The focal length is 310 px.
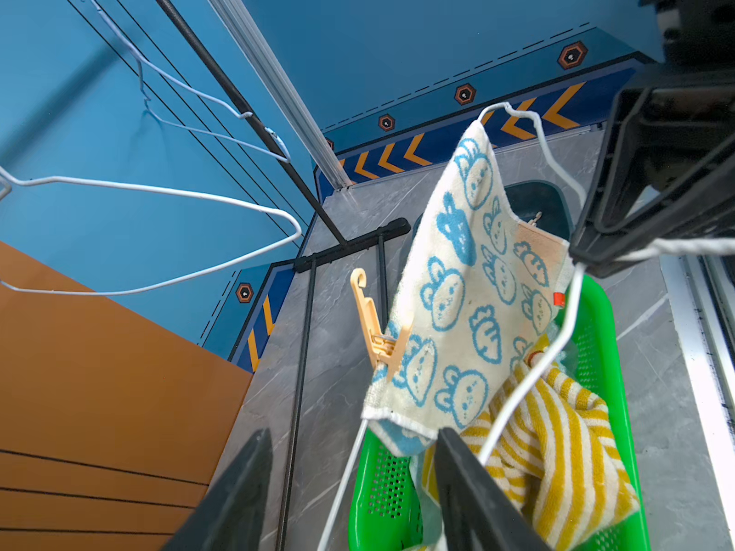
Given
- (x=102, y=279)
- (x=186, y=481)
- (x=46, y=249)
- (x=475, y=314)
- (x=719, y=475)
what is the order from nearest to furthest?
(x=475, y=314), (x=719, y=475), (x=46, y=249), (x=102, y=279), (x=186, y=481)

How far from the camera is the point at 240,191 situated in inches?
27.14

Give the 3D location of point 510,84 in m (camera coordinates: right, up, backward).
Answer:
(0.302, 0.380, -0.662)

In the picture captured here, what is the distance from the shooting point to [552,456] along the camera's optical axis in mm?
274

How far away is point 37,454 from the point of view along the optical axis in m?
0.391

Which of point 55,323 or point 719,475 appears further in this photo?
point 55,323

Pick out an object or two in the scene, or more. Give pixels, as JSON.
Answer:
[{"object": "hanger wire", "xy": [545, 363]}]

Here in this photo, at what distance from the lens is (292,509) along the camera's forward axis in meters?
0.492

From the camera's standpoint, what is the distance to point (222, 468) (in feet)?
1.943

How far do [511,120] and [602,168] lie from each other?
68.1cm

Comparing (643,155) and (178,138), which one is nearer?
(643,155)

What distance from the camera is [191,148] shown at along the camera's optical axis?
1.952ft

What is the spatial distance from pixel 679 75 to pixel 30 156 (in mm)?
645

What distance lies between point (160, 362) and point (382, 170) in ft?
2.366

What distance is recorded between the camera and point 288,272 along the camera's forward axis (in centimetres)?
79.9

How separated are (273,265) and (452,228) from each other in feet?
2.038

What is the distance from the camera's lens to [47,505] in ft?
1.299

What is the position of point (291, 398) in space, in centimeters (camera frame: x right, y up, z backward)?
(-15.1, -22.5, -60.5)
